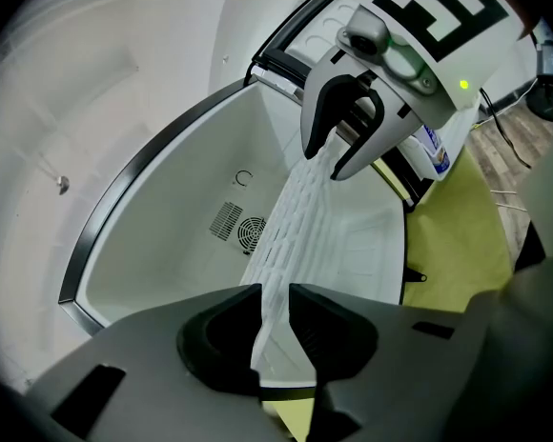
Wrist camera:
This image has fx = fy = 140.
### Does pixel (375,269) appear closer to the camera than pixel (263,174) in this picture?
yes

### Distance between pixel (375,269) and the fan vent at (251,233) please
12 inches

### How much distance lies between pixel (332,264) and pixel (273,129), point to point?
15 inches

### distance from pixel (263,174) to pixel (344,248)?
12 inches

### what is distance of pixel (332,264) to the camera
15 inches

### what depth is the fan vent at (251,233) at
13 inches

